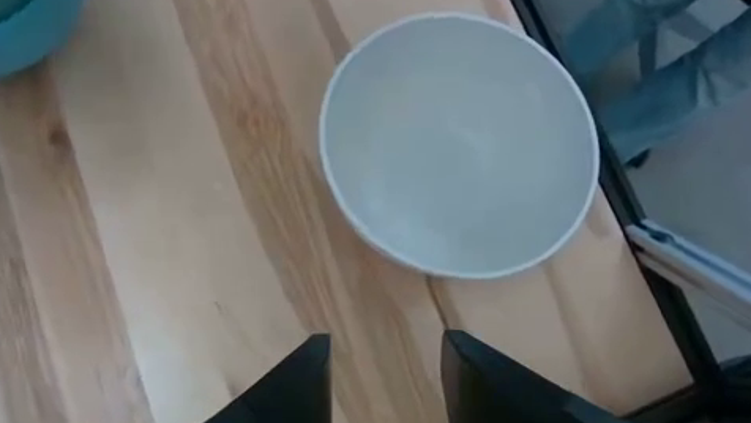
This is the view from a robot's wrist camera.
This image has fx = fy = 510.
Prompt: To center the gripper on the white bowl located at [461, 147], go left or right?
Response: right

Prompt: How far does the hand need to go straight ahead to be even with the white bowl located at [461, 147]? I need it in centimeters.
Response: 25.5

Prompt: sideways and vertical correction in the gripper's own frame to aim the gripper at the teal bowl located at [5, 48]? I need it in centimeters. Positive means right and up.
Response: (-18.3, 7.2)

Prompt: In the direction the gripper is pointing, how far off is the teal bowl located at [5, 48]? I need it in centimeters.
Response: 18.7

